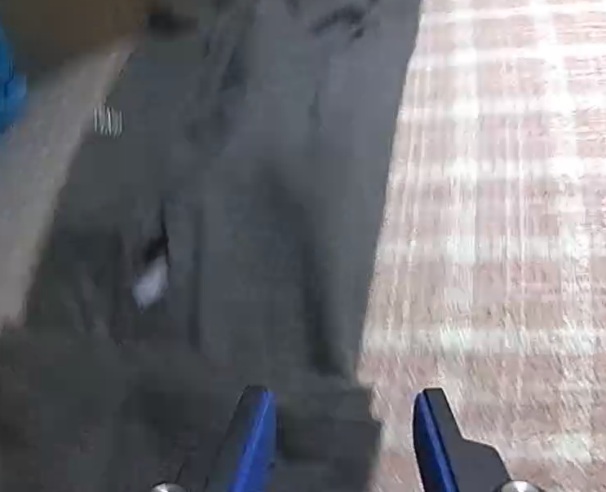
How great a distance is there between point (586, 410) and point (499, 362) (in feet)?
0.121

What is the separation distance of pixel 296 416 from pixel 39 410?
15.3cm

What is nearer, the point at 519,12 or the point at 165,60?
the point at 519,12

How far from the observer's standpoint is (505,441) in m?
0.152

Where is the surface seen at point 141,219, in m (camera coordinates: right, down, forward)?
(-0.086, -0.015, 0.258)

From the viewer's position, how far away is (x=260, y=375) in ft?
0.645

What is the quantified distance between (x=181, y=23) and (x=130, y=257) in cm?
20.4

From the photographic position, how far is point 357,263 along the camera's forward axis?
20.9 cm

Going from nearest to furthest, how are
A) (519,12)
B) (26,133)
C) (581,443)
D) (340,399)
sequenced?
(581,443) < (340,399) < (519,12) < (26,133)

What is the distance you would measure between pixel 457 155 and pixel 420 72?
0.064 metres

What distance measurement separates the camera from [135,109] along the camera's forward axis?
312 millimetres

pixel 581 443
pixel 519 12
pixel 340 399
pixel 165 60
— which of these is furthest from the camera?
pixel 165 60

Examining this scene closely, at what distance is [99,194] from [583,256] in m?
0.257

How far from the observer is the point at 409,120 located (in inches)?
9.46

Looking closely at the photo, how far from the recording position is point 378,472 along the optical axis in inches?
6.53

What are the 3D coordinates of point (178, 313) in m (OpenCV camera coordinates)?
(-0.057, 0.030, 0.222)

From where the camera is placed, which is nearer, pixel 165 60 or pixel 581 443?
pixel 581 443

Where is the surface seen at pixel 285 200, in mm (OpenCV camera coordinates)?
(-8, -20, 226)

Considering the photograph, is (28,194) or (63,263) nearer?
(63,263)

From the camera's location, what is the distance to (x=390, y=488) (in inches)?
6.35

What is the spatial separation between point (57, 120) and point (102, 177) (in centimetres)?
18.5

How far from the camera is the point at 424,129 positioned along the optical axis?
0.234m

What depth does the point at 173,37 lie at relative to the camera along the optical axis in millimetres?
346
